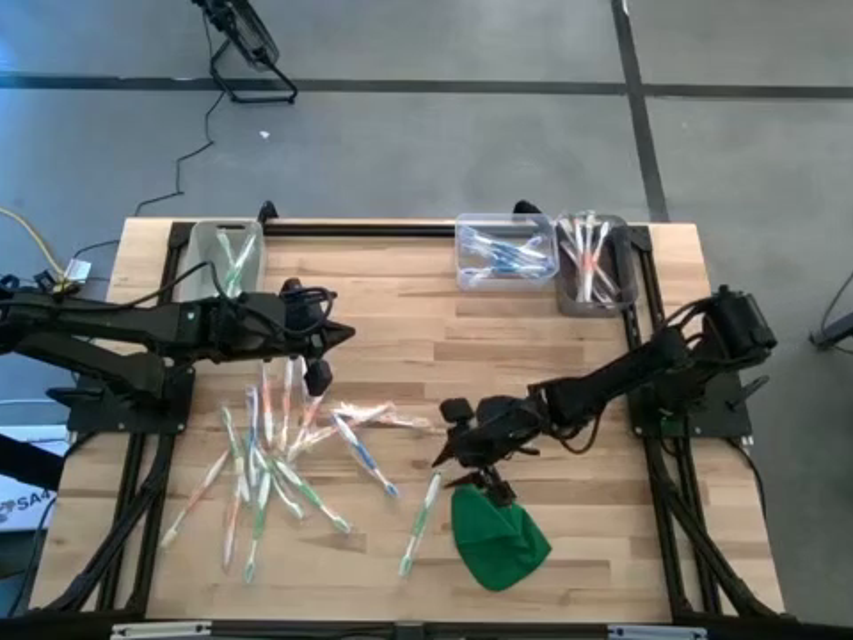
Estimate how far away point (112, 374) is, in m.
0.865
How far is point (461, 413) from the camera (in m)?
0.918
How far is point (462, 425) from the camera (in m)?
0.926
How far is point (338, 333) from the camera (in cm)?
86.5
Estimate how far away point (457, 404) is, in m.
0.928
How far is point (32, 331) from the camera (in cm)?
69.2
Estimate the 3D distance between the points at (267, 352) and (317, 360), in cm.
7.1
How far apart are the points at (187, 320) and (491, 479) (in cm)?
51.2
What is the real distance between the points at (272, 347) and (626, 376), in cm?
48.0
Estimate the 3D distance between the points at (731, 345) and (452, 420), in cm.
41.0
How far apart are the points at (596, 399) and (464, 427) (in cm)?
22.8
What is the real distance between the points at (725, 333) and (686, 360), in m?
0.059
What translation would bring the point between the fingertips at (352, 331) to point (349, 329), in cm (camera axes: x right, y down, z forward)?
-0.5, -0.3, -1.2
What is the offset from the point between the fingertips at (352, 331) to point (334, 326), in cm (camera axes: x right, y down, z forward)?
-2.5, -0.9, -2.6
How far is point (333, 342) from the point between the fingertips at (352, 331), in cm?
3.9
